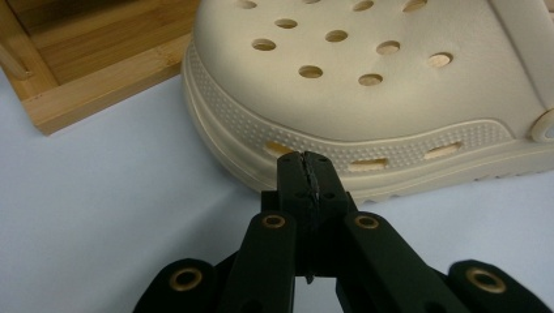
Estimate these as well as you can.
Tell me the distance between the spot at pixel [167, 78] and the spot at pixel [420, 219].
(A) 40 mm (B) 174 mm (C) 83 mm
B

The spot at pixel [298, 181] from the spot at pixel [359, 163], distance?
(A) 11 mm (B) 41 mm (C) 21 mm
B

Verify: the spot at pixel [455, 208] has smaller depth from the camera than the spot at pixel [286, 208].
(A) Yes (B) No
B

